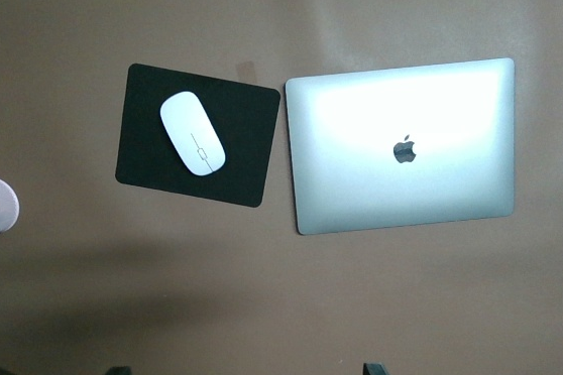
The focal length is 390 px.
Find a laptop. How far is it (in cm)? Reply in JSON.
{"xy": [409, 145], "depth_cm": 52.8}
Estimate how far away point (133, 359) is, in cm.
58.9
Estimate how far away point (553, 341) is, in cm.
57.9
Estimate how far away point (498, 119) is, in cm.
52.2
